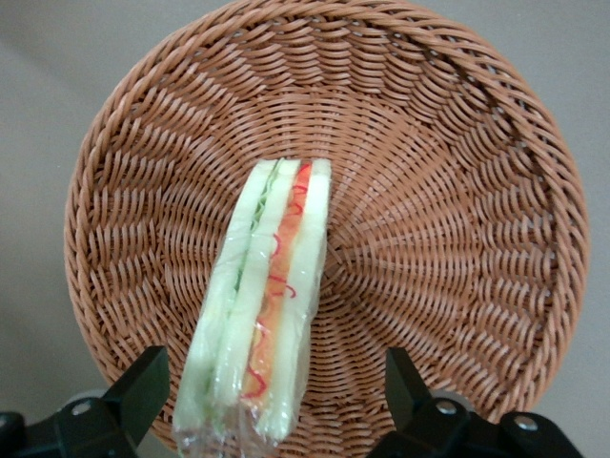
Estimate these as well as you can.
[request] Which object has the greater depth, the reddish-brown wicker basket near (447,172) or the sandwich near (272,305)?
[a] the reddish-brown wicker basket [b] the sandwich
[reply] [a] the reddish-brown wicker basket
[request] Estimate the real-world distance between the sandwich near (272,305) and the surface at (303,373).
[a] 39 mm [b] 26 mm [c] 58 mm
[reply] [a] 39 mm
[request] If I'm looking through this camera, how far away is the surface at (37,79)?
[a] 124 mm [b] 258 mm
[reply] [b] 258 mm
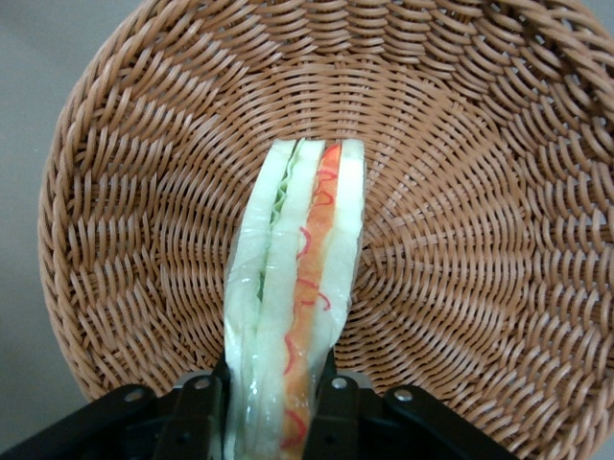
[request] Which object has the greater depth, the sandwich near (296,287) or the surface at (231,91)?
[a] the surface at (231,91) [b] the sandwich near (296,287)
[reply] [a] the surface at (231,91)
[request] Estimate the real-world distance between the surface at (247,227) and the basket weave near (460,211).
[a] 56 mm [b] 117 mm [c] 246 mm [d] 518 mm
[reply] [b] 117 mm
[request] If I'm looking through this camera, how far away is the basket weave near (460,211)?
[a] 200 mm [b] 647 mm [c] 360 mm [d] 111 mm
[reply] [a] 200 mm
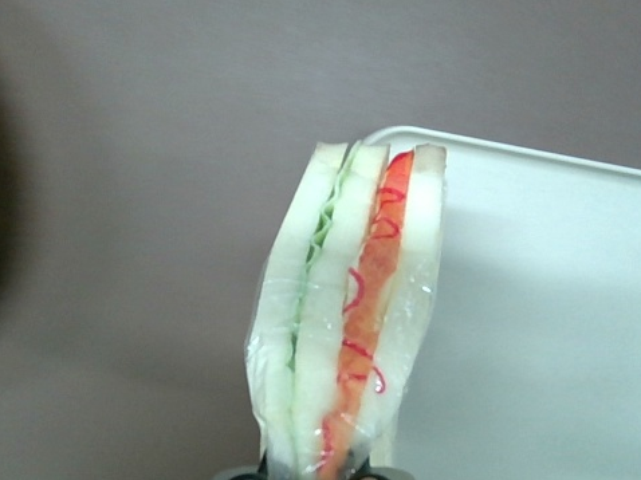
[request] Which object has the greater depth, the sandwich near (347,338) or the surface at (242,79)?
[a] the sandwich near (347,338) [b] the surface at (242,79)
[reply] [b] the surface at (242,79)
[request] Estimate the real-world distance between the surface at (185,152) and the sandwich near (347,338).
[a] 428 mm [b] 757 mm [c] 242 mm
[reply] [c] 242 mm
[request] If I'm looking through this camera, how far away is the surface at (287,16)?
[a] 166 mm [b] 1151 mm [c] 317 mm [d] 604 mm
[reply] [c] 317 mm
